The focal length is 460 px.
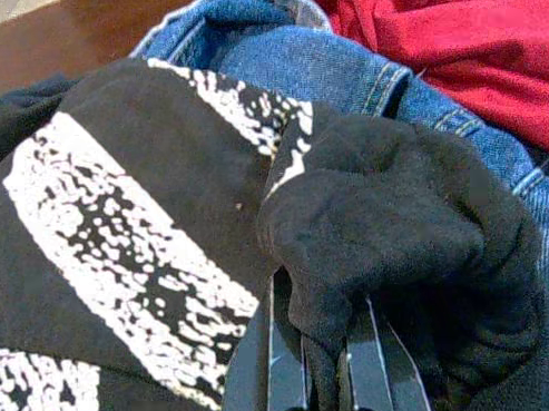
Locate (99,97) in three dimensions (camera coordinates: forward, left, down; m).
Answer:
(0.148, 0.057, -0.035)

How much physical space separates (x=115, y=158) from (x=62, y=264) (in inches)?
1.31

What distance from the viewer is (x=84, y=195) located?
0.132m

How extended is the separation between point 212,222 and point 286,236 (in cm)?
4.0

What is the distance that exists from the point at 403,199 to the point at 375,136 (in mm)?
23

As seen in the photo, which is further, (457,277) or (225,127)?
(225,127)

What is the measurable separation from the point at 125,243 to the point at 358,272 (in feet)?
0.235

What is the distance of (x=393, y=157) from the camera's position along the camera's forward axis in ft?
0.339

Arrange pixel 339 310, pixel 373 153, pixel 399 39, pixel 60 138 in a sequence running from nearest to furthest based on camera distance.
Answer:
1. pixel 339 310
2. pixel 373 153
3. pixel 60 138
4. pixel 399 39

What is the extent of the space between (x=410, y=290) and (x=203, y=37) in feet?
0.488

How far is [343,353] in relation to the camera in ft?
0.245

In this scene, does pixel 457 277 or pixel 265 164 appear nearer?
pixel 457 277

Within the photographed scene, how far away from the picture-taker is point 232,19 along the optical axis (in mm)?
197

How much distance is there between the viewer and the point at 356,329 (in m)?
0.078

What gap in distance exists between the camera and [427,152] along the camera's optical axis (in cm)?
10.0

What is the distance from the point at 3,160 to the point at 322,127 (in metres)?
0.119

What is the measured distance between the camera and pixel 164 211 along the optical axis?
4.89 inches

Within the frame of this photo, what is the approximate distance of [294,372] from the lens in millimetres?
71

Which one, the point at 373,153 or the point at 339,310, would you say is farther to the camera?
the point at 373,153

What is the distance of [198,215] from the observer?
0.398 ft

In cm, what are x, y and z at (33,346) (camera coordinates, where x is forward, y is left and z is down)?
(11.7, 6.2, 3.6)

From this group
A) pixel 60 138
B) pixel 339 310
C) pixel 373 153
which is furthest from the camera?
pixel 60 138

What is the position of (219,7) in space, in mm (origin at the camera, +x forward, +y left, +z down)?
(195, 23, -86)
